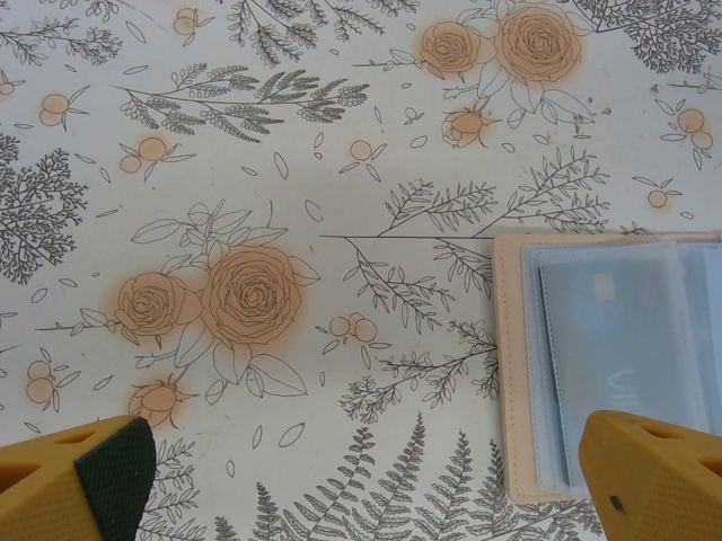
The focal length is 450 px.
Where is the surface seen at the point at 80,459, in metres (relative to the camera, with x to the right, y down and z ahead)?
(-0.045, 0.031, 0.073)

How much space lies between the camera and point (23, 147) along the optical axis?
0.189 m

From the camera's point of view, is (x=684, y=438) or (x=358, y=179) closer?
(x=684, y=438)

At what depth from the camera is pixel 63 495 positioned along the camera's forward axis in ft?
0.225

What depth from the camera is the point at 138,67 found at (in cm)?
19.7

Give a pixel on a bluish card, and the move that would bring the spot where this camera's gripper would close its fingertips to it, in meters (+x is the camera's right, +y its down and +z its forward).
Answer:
(604,327), offset (0.102, -0.011, 0.091)

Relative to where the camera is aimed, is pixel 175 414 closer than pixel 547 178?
Yes

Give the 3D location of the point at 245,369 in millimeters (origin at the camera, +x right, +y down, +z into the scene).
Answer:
(-44, 40, 178)

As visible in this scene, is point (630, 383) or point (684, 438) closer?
point (684, 438)

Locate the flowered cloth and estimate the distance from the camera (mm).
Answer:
(249, 169), 191 mm

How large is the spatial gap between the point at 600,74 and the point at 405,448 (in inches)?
7.42

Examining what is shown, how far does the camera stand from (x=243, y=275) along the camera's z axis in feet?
0.603

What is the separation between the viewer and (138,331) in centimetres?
17.9

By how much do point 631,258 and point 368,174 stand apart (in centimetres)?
11.3

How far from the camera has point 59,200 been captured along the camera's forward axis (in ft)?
0.611

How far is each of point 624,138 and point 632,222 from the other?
3.9cm

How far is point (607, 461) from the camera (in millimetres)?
84

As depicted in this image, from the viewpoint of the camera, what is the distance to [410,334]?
0.182m

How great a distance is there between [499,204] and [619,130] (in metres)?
0.068
